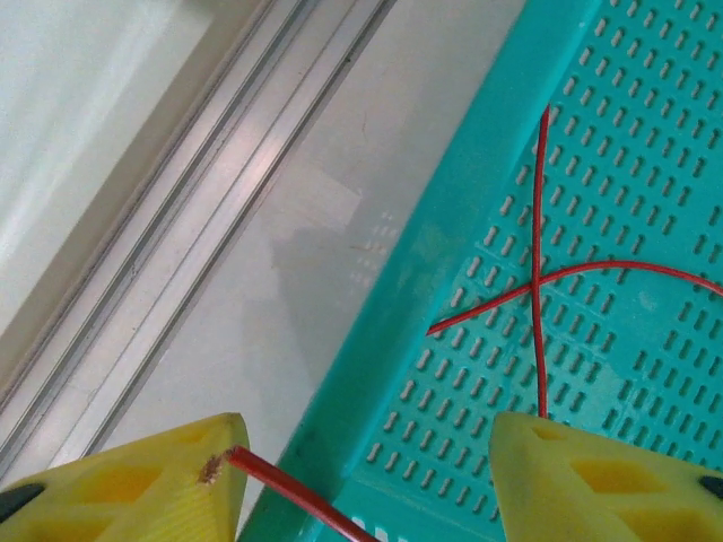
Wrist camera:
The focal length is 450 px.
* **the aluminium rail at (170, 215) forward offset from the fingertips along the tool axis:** 11 cm.
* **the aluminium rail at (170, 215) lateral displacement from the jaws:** Left 8 cm.
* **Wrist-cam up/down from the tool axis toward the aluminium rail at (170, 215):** Up.
